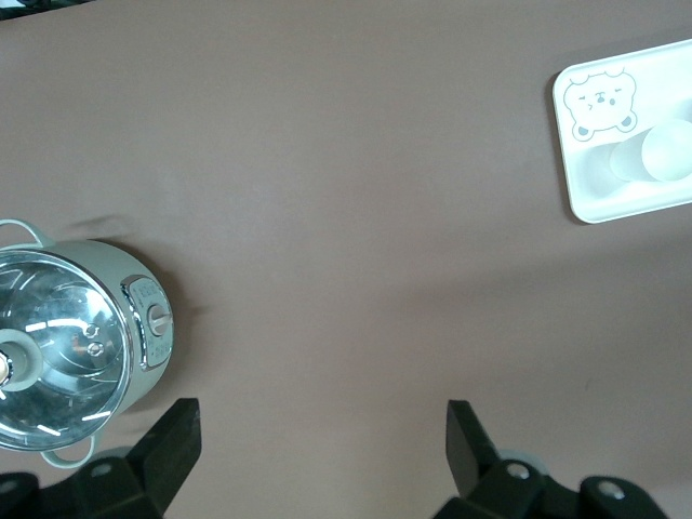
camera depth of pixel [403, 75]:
23.0 inches
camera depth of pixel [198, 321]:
24.3 inches
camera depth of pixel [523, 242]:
23.9 inches
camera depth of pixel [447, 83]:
23.1 inches
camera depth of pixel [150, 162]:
23.4 inches
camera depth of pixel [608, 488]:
3.8 inches
